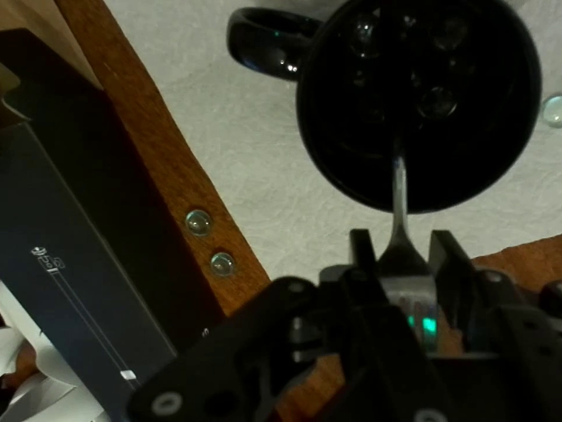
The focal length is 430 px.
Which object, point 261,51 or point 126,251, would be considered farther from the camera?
point 126,251

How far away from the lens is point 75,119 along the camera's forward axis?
244 millimetres

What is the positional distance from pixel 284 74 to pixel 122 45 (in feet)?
0.434

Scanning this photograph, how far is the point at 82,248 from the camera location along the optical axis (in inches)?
9.69

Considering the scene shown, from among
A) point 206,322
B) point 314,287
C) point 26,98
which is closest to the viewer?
point 314,287

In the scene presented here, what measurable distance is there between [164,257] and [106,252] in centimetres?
4.8

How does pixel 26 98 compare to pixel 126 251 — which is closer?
pixel 26 98

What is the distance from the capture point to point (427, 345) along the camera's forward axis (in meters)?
0.134

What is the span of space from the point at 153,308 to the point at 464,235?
0.648ft

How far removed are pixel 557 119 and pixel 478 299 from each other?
157 millimetres

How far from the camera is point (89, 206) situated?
0.239 meters

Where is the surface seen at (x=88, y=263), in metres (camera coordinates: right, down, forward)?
(-0.107, 0.029, 0.251)

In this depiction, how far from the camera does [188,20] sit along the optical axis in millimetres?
238

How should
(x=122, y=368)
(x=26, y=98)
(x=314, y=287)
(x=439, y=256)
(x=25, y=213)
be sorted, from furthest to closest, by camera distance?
(x=122, y=368)
(x=25, y=213)
(x=26, y=98)
(x=439, y=256)
(x=314, y=287)

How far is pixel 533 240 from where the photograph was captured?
0.256 metres

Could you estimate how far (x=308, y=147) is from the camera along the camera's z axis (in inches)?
6.30

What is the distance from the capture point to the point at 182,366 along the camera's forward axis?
0.091 meters

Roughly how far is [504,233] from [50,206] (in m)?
0.261

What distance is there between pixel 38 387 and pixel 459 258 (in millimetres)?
377

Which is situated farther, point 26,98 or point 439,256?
point 26,98

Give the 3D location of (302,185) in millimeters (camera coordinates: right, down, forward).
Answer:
(14, -16, 271)

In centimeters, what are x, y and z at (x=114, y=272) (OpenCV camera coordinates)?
(-9.3, 3.4, 25.1)

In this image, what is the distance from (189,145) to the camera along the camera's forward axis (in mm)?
273
